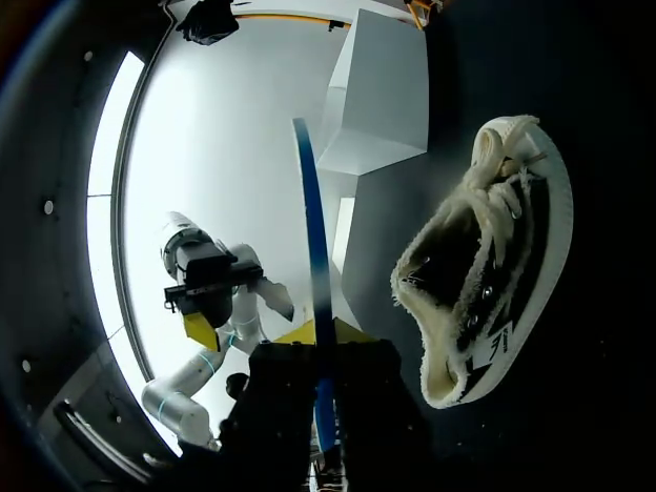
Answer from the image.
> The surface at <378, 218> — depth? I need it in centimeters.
48.5
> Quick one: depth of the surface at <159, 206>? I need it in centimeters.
129.6
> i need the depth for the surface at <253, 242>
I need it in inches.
58.8
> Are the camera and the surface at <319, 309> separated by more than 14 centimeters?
No
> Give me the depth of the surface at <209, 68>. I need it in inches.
44.2
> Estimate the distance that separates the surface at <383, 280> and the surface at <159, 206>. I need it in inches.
65.9
